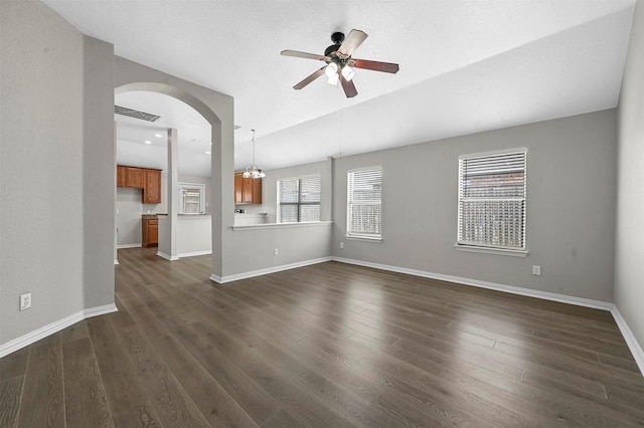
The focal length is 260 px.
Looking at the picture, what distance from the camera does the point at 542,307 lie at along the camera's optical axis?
3086 millimetres

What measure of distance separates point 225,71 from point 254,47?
2.26 ft

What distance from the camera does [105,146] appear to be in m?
2.70

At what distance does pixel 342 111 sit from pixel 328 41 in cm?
191

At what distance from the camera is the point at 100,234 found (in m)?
2.68

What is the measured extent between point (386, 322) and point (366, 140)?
3.49 m

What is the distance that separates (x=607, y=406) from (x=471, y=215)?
2.96m

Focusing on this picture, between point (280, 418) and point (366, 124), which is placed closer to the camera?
point (280, 418)

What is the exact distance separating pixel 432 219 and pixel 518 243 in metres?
1.25

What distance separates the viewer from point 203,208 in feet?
30.2

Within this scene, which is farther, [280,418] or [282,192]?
[282,192]

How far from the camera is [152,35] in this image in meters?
2.51

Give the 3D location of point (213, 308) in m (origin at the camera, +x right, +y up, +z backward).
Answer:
(-1.21, -1.07, -2.91)

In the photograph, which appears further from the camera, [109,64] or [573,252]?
[573,252]

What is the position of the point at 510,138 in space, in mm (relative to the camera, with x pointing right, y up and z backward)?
(2709, 1091, -3734)

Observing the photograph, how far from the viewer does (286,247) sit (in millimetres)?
4922

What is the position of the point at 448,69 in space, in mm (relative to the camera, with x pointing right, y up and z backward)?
(1450, 1658, -2986)

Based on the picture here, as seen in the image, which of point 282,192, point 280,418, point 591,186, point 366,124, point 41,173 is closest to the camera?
point 280,418

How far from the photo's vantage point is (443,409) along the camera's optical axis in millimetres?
1461

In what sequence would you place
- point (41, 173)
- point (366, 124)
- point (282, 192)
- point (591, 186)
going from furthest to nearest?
point (282, 192) > point (366, 124) > point (591, 186) > point (41, 173)

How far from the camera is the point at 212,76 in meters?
3.29

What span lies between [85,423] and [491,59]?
4.33 meters

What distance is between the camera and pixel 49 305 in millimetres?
2262
